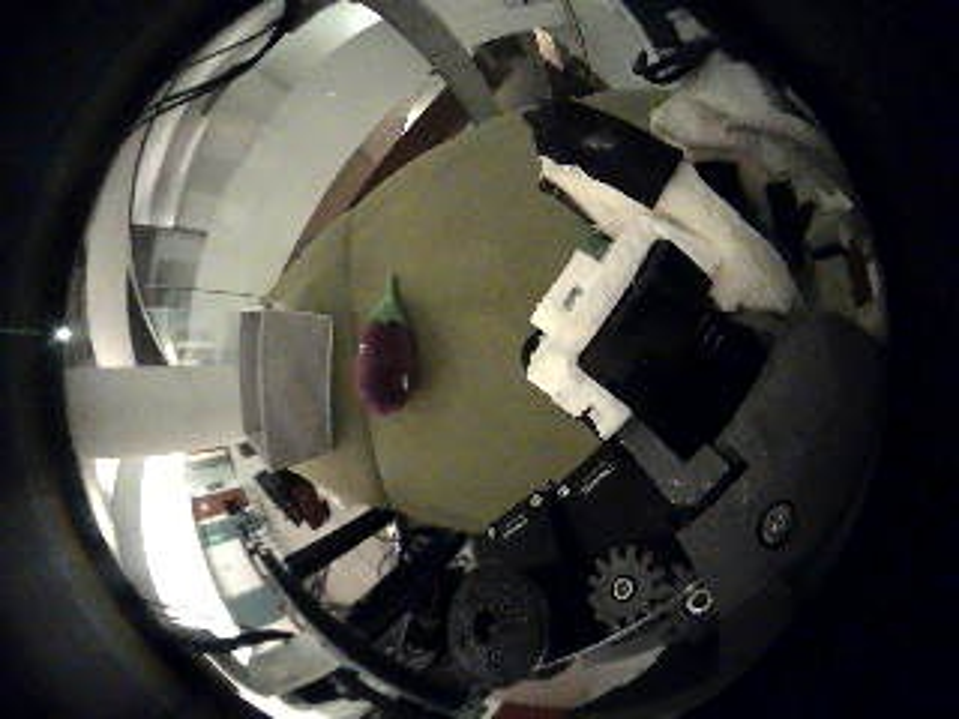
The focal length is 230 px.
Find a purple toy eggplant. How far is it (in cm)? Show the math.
Location: (388, 349)
Endpoints: (361, 346), (412, 346)
Span in the image = 412 - 361 = 51 px
Actual span ≈ 6.9 cm
Distance = focal length · actual span / span in the image = 230 · 6.9 / 51 = 31.1 cm
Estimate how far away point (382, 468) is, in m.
0.41
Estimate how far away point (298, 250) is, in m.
3.12
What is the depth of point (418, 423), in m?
0.36
